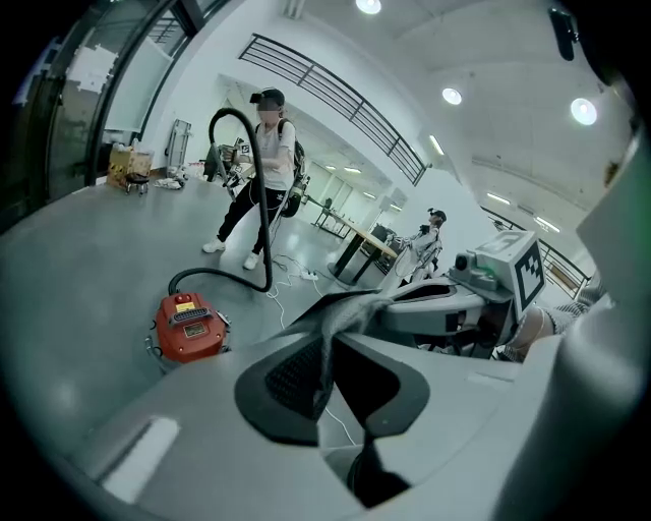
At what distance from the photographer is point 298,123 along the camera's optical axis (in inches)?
144.87

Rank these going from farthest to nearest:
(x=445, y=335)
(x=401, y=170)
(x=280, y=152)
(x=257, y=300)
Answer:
(x=401, y=170)
(x=257, y=300)
(x=280, y=152)
(x=445, y=335)

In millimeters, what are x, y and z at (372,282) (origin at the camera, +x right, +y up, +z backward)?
(952, -484, -2967)

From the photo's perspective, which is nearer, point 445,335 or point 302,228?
point 445,335

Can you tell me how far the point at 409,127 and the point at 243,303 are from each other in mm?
6375

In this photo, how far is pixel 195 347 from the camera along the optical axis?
321mm

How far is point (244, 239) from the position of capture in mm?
1810

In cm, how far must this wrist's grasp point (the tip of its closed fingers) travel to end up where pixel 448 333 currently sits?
10.7

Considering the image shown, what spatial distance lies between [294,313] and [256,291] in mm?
372

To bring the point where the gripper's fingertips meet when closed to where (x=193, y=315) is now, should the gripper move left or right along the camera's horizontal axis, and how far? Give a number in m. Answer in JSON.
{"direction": "left", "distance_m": 0.403}

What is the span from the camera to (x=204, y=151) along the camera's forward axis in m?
3.424

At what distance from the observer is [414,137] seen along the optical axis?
4033mm

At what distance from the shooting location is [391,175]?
14.447ft

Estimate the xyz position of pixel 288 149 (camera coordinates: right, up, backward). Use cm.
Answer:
(-26.8, 80.0, -97.1)

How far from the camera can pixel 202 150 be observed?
3.261 metres

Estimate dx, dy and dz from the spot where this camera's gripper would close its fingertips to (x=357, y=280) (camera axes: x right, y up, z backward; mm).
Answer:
(536, -319, -2415)

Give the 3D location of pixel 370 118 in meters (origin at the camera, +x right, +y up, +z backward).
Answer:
(1.274, 3.903, -3.313)

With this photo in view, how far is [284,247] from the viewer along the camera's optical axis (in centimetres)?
222.5

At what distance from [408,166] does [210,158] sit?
6502 millimetres

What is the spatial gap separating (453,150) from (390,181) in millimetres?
3429

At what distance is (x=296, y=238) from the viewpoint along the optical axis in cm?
281.6

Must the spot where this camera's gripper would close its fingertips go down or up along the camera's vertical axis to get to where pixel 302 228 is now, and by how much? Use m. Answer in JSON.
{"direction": "up", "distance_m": 0.774}

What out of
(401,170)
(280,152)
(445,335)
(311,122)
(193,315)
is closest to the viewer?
(445,335)

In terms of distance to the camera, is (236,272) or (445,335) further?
(236,272)

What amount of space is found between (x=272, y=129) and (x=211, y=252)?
120.8 centimetres

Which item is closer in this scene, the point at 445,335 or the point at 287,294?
the point at 445,335

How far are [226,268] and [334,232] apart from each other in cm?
403.0
